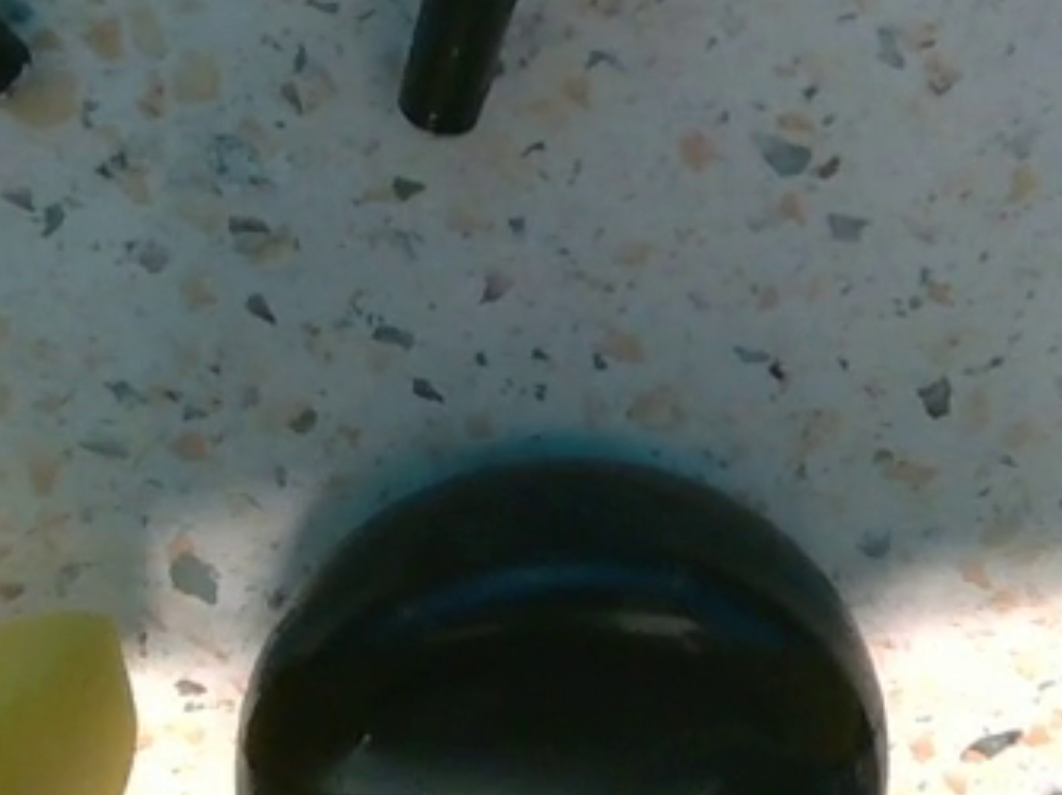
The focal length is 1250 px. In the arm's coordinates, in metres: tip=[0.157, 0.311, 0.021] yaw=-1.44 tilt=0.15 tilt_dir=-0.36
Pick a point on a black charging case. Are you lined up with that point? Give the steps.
Black charging case: at (564, 710)
Spot straight below the gripper: (627, 675)
Error right in the picture ≈ -0.005 m
Error up in the picture ≈ 0.000 m
Picture right, in the arm's axes = (cos(yaw), sin(yaw)) = (cos(-1.44), sin(-1.44)) = (0.130, -0.991)
Picture up, in the arm's axes = (-sin(yaw), cos(yaw)) = (0.991, 0.130)
Move = error right * picture right + error up * picture up = -0.005 * (0.130, -0.991) + 0.000 * (0.991, 0.130) = (-0.001, 0.005) m
Target = tip + move = (0.157, 0.311) + (-0.001, 0.005) = (0.156, 0.316) m
Distance to move = sqrt((-0.001)^2 + 0.005^2) = 0.005 m
Lined up (within 0.02 m)? 0.005 < 0.02, so yes
